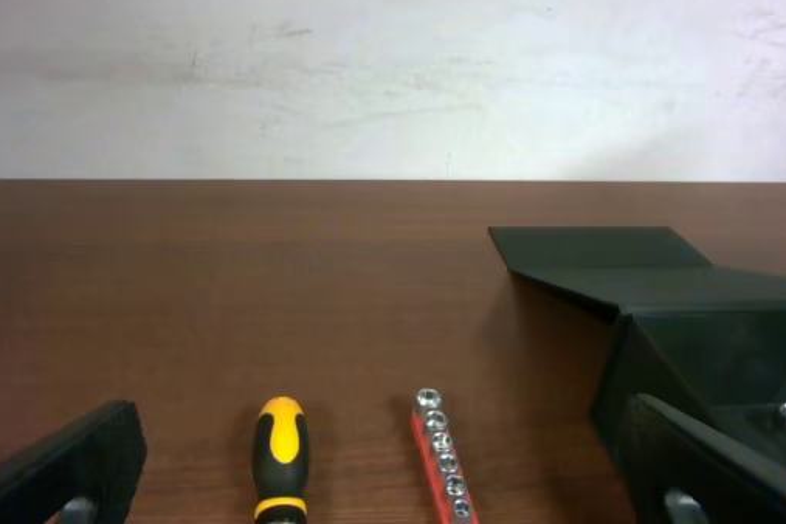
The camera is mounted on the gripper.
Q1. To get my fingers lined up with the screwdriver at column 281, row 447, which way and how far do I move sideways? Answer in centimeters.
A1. 5.1 cm left

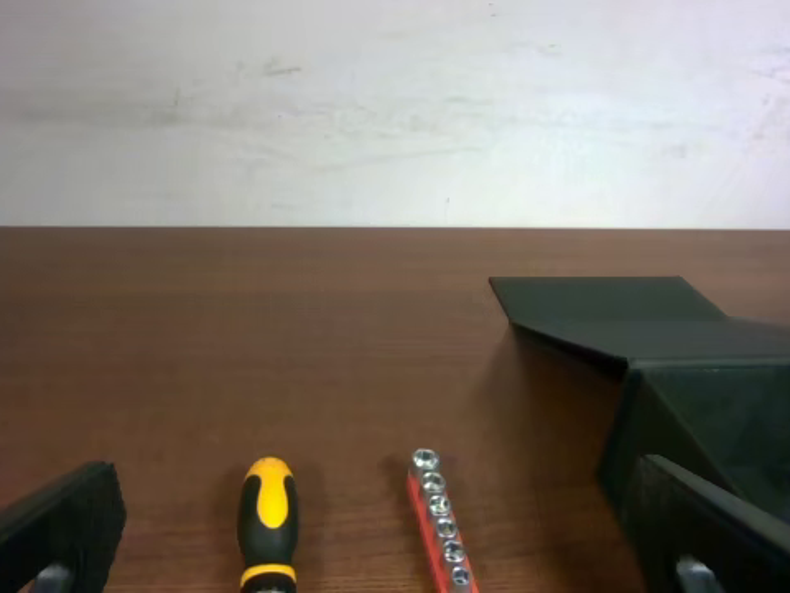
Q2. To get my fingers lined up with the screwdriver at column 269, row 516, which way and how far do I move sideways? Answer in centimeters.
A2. 5.1 cm left

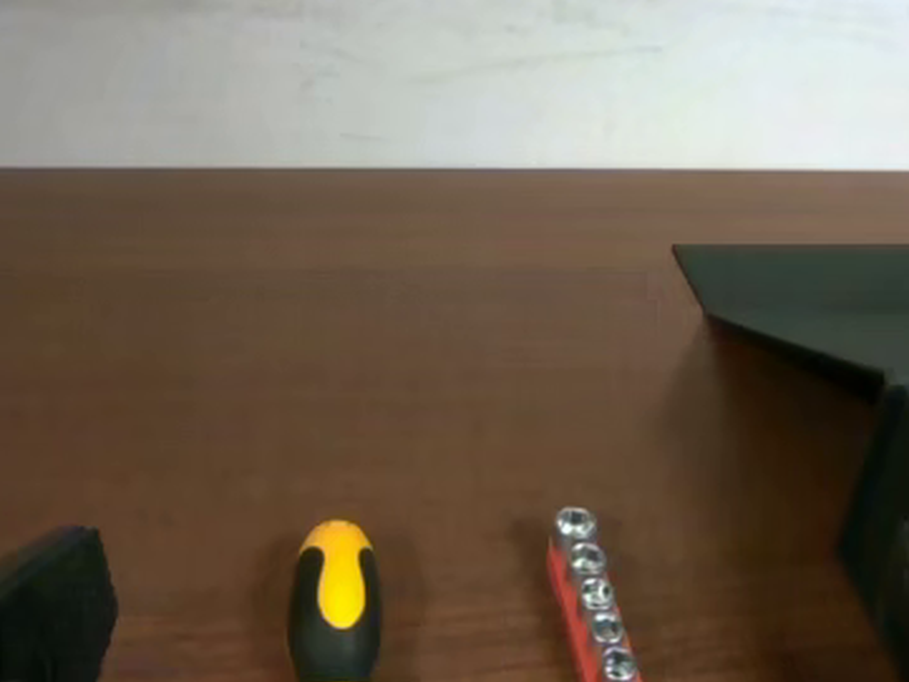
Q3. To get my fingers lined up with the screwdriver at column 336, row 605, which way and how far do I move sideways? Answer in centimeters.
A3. 5.1 cm left

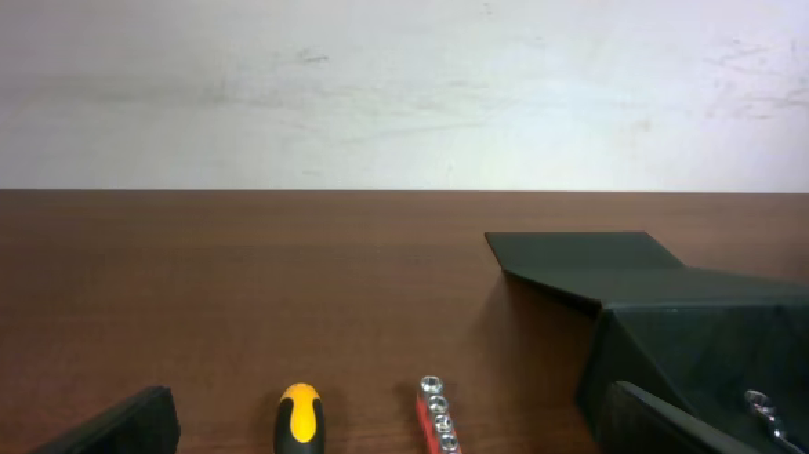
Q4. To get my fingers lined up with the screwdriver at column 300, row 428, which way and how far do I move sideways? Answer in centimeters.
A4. 5.1 cm left

